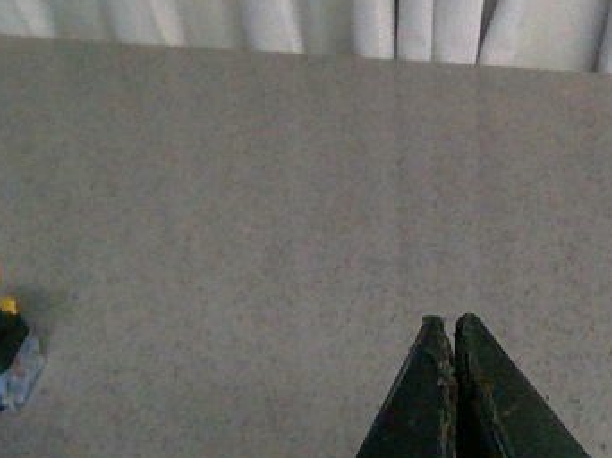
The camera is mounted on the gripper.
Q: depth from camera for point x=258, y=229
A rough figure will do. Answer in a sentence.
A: The picture puts point x=258, y=229 at a depth of 45 centimeters.
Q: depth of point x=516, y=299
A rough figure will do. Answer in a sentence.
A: The camera's distance to point x=516, y=299 comes out to 38 centimeters.
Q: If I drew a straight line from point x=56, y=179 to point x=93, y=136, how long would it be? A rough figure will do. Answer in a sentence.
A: Going straight from point x=56, y=179 to point x=93, y=136 covers 6 centimeters.
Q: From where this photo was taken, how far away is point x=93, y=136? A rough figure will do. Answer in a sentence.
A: From the look of it, point x=93, y=136 is 57 centimeters from the camera.
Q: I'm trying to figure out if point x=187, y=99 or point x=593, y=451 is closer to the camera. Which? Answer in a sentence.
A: When point x=187, y=99 and point x=593, y=451 are compared by distance to the camera, the closer is point x=593, y=451.
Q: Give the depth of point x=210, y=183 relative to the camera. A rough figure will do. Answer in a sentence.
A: From where the picture was taken, point x=210, y=183 is about 50 centimeters away.
